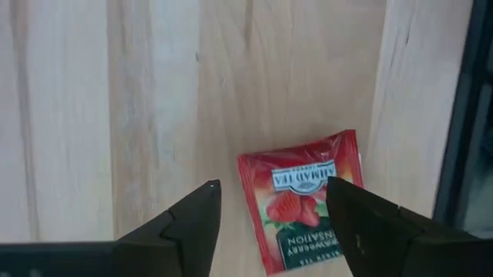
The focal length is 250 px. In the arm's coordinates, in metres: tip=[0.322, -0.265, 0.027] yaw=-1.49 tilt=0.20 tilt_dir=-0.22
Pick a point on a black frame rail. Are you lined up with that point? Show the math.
Black frame rail: at (462, 115)
Where the gripper would land: (264, 168)
Gap right in the image ≈ 0.112 m
Gap up in the image ≈ 0.027 m
Image right, in the arm's axes = (cos(yaw), sin(yaw)) = (cos(-1.49), sin(-1.49)) = (0.081, -0.997)
Image up, in the arm's axes = (-sin(yaw), cos(yaw)) = (0.997, 0.081)
Move = gap right · image right + gap up · image up = 0.112 · (0.081, -0.997) + 0.027 · (0.997, 0.081) = (0.036, -0.109) m
Target = tip + move = (0.322, -0.265) + (0.036, -0.109) = (0.358, -0.374) m
Distance to move = √(0.036² + (-0.109)²) = 0.115 m
Lined up (within 0.02 m)? 0.115 ≥ 0.02, so no
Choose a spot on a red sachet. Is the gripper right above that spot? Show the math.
Red sachet: at (304, 195)
Where the gripper would land: (264, 168)
Gap right in the image ≈ 0.022 m
Gap up in the image ≈ -0.017 m
Image right, in the arm's axes = (cos(yaw), sin(yaw)) = (cos(-1.49), sin(-1.49)) = (0.081, -0.997)
Image up, in the arm's axes = (-sin(yaw), cos(yaw)) = (0.997, 0.081)
Move = gap right · image right + gap up · image up = 0.022 · (0.081, -0.997) + (-0.017) · (0.997, 0.081) = (-0.015, -0.023) m
Target = tip + move = (0.322, -0.265) + (-0.015, -0.023) = (0.307, -0.288) m
Distance to move = √((-0.015)² + (-0.023)²) = 0.027 m
Lined up (within 0.02 m)? 0.027 ≥ 0.02, so no
